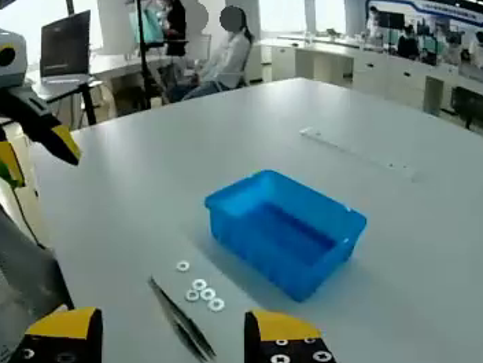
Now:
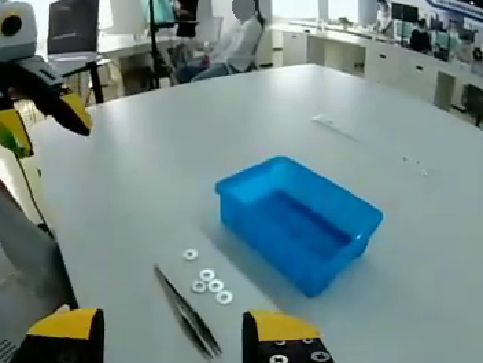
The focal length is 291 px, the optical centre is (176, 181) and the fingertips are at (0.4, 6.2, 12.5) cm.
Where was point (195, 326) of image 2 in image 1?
[190, 332]
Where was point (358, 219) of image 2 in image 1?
[343, 225]
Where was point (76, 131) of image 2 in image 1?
[65, 160]
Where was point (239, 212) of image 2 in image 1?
[228, 224]
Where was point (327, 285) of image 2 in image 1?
[315, 290]
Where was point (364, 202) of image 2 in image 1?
[348, 209]
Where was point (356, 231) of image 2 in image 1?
[341, 237]
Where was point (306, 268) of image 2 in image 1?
[294, 275]
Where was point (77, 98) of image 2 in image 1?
[68, 125]
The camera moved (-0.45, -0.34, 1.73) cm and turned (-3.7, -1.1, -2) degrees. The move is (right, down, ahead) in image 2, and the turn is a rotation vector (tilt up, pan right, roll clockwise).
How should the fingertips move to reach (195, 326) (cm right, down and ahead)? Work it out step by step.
In image 1: (190, 332)
Lens distortion: too large to triangulate
Depth ≈ 23.8 cm
Right of the camera ≈ 1.7 cm
Down from the camera ≈ 13.0 cm
Offset = (right, down, depth) - fingertips = (1.7, 13.0, 23.8) - (0.4, 6.2, 12.5) = (1.3, 6.8, 11.3) cm
Between the fingers? no
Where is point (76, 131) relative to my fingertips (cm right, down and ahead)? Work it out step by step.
In image 1: (65, 160)
Lens distortion: small
With the camera's turn undone = (65, 160) rotated by (3.7, 1.1, 2) degrees = (72, 137)
Shift in y = 137 - 131 = 6 px, too small to triangulate
Depth ≈ 24.8 cm
Right of the camera ≈ -9.0 cm
Down from the camera ≈ -4.5 cm
Offset = (right, down, depth) - fingertips = (-9.0, -4.5, 24.8) - (0.4, 6.2, 12.5) = (-9.4, -10.7, 12.3) cm
Between the fingers? no
